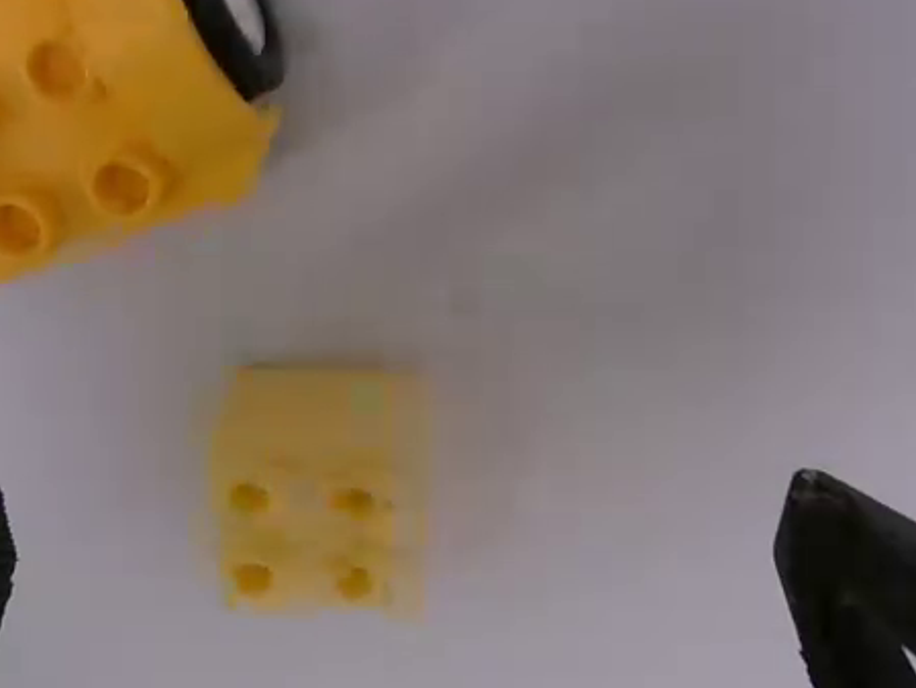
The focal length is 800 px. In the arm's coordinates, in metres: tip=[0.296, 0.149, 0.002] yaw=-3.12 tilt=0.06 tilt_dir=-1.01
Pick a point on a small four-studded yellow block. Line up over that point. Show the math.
Small four-studded yellow block: at (323, 495)
Where the gripper would land: (398, 354)
Error right in the picture ≈ -0.010 m
Error up in the picture ≈ -0.013 m
Picture right, in the arm's axes = (cos(yaw), sin(yaw)) = (cos(-3.12), sin(-3.12)) = (-1.000, -0.022)
Picture up, in the arm's axes = (-sin(yaw), cos(yaw)) = (0.022, -1.000)
Move = error right · picture right + error up · picture up = -0.010 · (-1.000, -0.022) + (-0.013) · (0.022, -1.000) = (0.010, 0.013) m
Goal = tip + move = (0.296, 0.149) + (0.010, 0.013) = (0.306, 0.162) m
Distance to move = √(0.010² + 0.013²) = 0.016 m
Already lined up (within 0.02 m)? 0.016 < 0.02, so yes
